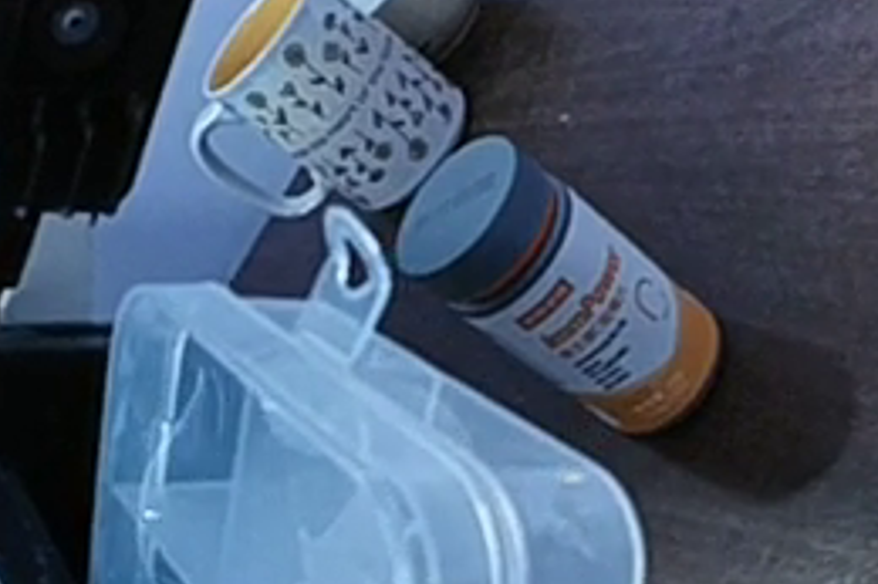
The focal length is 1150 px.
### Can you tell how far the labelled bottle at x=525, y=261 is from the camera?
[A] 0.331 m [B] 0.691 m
[A]

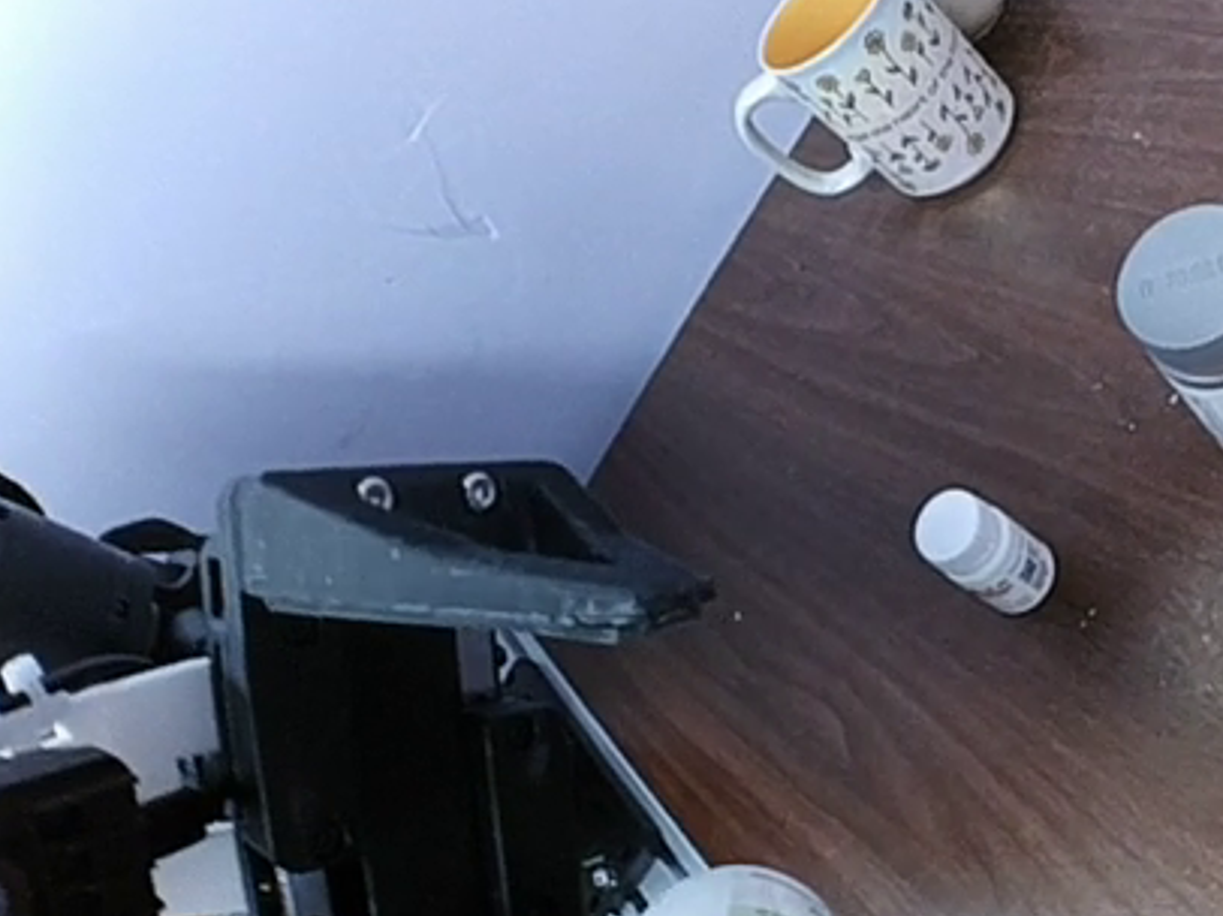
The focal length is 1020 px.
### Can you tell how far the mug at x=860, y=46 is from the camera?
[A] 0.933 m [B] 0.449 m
[B]

